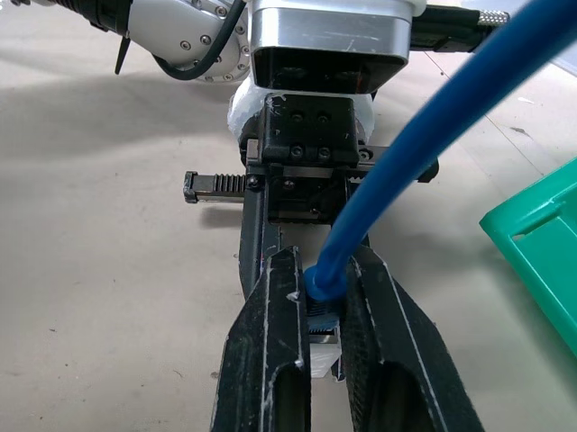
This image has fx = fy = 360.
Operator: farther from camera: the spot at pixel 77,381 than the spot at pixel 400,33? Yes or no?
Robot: Yes
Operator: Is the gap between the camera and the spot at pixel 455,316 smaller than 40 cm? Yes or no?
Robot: Yes
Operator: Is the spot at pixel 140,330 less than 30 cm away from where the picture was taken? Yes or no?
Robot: Yes
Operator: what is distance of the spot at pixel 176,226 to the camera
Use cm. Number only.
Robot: 16.3
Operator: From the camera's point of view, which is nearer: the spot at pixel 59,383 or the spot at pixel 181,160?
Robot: spot at pixel 59,383
